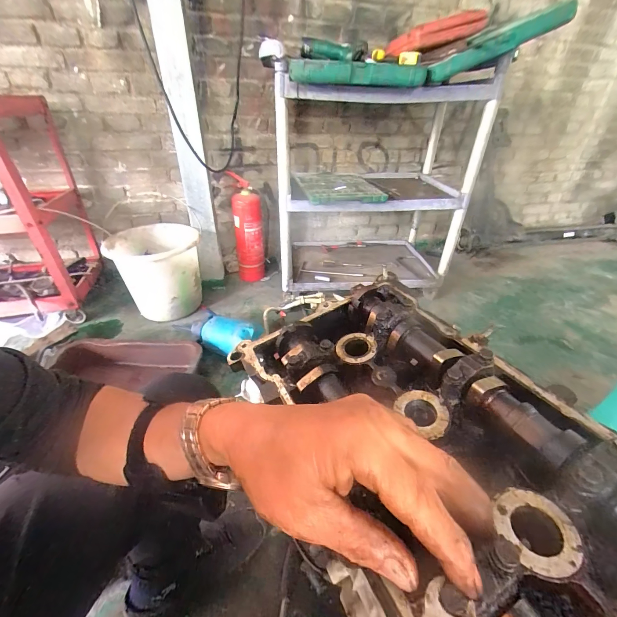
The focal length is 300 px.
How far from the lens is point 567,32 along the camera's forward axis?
1233 mm

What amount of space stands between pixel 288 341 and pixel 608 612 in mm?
254

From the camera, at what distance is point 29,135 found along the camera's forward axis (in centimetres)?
109.2

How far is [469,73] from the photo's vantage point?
0.827 meters

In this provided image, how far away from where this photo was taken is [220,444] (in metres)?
0.180

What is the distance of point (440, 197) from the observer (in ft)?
3.589

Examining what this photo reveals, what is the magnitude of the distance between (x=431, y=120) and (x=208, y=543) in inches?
66.94

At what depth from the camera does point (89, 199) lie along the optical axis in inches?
52.23

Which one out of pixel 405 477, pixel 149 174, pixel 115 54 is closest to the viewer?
pixel 405 477

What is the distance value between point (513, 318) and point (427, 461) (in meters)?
1.301

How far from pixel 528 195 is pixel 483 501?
2033 mm

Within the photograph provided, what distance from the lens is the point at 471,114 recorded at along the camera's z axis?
1.361 metres

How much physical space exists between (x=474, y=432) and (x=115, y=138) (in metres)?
1.517

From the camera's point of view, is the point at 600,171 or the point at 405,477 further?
the point at 600,171

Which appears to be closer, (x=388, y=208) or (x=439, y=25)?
(x=439, y=25)

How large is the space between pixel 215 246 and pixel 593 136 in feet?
6.469

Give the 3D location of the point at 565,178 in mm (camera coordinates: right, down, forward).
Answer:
(1421, -721, 1665)

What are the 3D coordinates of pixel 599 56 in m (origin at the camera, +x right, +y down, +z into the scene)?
(1.315, -1.140, 1.359)

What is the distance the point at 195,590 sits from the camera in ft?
1.744

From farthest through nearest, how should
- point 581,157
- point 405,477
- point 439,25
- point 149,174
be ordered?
point 581,157 → point 149,174 → point 439,25 → point 405,477

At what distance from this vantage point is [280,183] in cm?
100.6

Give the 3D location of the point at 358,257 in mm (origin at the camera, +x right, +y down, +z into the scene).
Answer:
(237, -243, 1429)

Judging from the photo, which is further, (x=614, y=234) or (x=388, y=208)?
(x=614, y=234)
